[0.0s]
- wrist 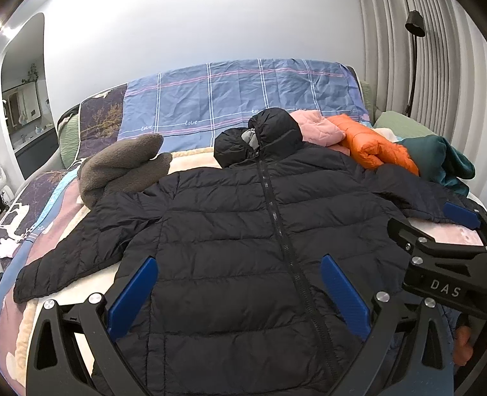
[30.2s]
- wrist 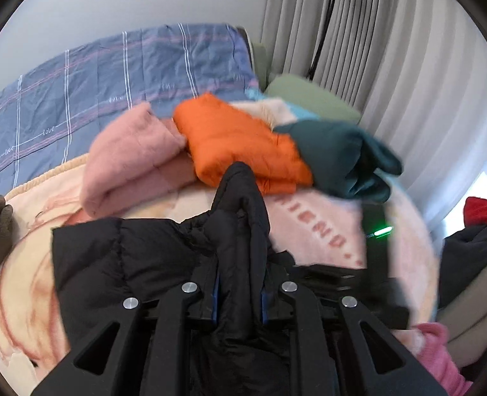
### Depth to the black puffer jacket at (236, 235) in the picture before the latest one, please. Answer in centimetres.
31

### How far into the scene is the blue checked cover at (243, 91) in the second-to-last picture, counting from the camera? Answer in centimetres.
102

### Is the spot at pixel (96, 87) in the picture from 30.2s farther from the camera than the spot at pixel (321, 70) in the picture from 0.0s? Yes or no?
no

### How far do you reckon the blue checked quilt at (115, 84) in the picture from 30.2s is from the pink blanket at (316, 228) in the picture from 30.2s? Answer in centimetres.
95

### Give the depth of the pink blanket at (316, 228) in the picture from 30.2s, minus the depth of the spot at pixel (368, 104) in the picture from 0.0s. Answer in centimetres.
-82

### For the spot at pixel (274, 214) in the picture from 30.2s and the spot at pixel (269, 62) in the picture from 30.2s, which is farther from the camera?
spot at pixel (269, 62) in the picture from 30.2s

